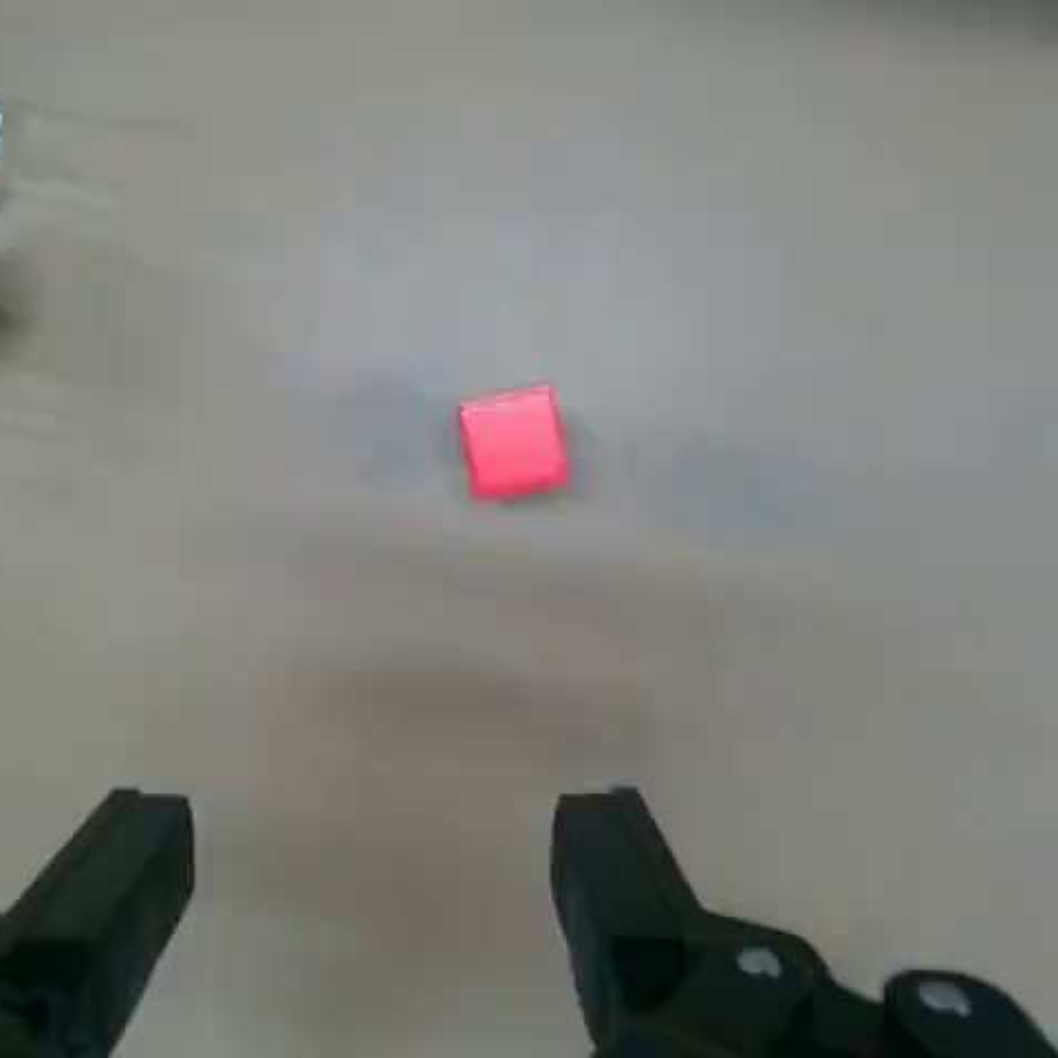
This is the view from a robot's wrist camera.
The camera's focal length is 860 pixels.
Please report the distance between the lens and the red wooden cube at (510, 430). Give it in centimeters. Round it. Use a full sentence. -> Measured from the camera, the red wooden cube at (510, 430) is 43 centimeters away.
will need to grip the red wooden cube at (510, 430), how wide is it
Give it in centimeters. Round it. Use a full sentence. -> The red wooden cube at (510, 430) has a width of 5 centimeters.
